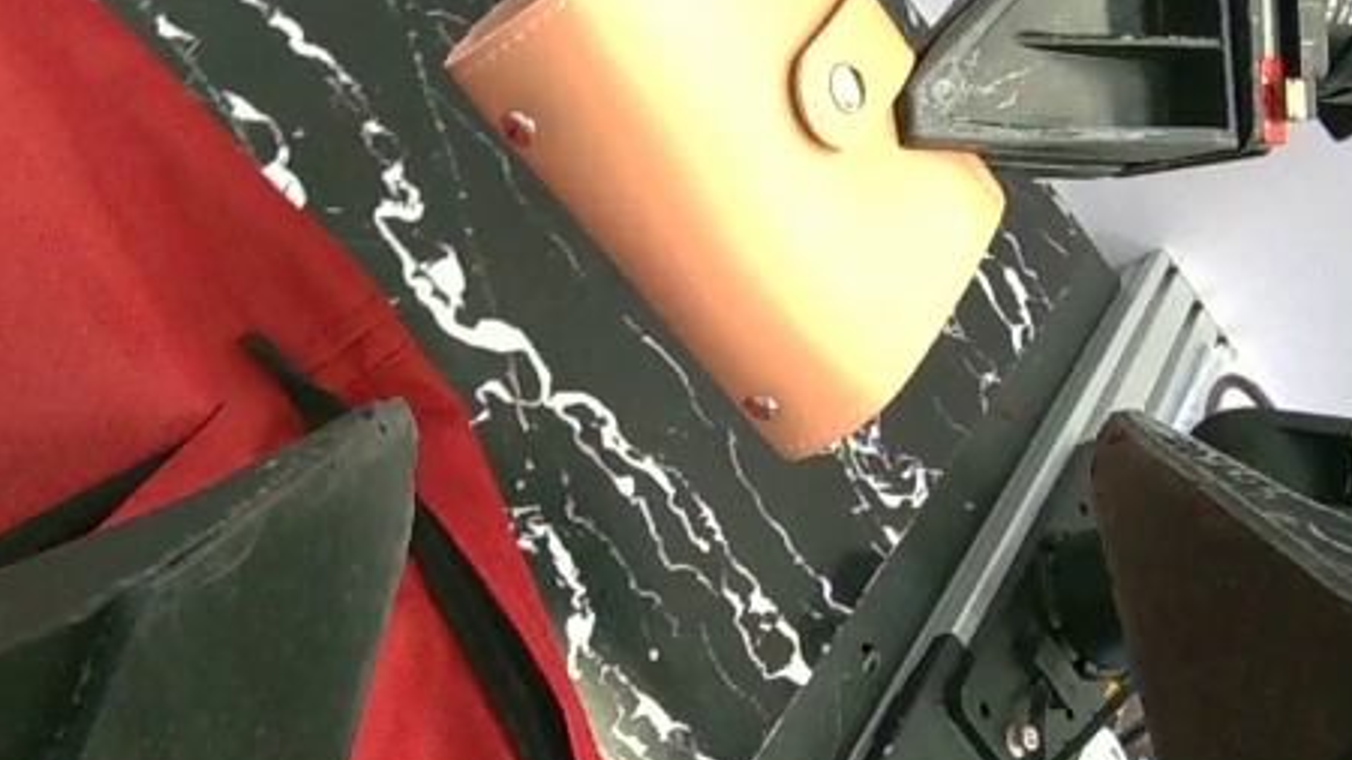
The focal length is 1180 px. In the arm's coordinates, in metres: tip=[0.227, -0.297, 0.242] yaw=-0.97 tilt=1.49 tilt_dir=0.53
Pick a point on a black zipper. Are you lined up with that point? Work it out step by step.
Black zipper: pixel (491, 638)
Going straight down, the gripper lands at: (187, 753)
Error right in the picture ≈ 0.051 m
Error up in the picture ≈ 0.026 m
Picture right, in the arm's axes = (cos(yaw), sin(yaw)) = (cos(-0.97), sin(-0.97)) = (0.565, -0.825)
Picture up, in the arm's axes = (-sin(yaw), cos(yaw)) = (0.825, 0.565)
Move = error right · picture right + error up · picture up = 0.051 · (0.565, -0.825) + 0.026 · (0.825, 0.565) = (0.050, -0.027) m
Goal = tip + move = (0.227, -0.297) + (0.050, -0.027) = (0.277, -0.324) m
Length of the move = √(0.050² + (-0.027)²) = 0.057 m
Lined up (within 0.02 m)? 0.057 ≥ 0.02, so no
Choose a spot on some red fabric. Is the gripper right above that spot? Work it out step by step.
Red fabric: pixel (43, 253)
Going straight down, the gripper lands at: (187, 753)
Error right in the picture ≈ -0.076 m
Error up in the picture ≈ 0.080 m
Picture right, in the arm's axes = (cos(yaw), sin(yaw)) = (cos(-0.97), sin(-0.97)) = (0.565, -0.825)
Picture up, in the arm's axes = (-sin(yaw), cos(yaw)) = (0.825, 0.565)
Move = error right · picture right + error up · picture up = -0.076 · (0.565, -0.825) + 0.080 · (0.825, 0.565) = (0.023, 0.108) m
Goal = tip + move = (0.227, -0.297) + (0.023, 0.108) = (0.250, -0.189) m
Length of the move = √(0.023² + 0.108²) = 0.110 m
Lined up (within 0.02 m)? 0.110 ≥ 0.02, so no
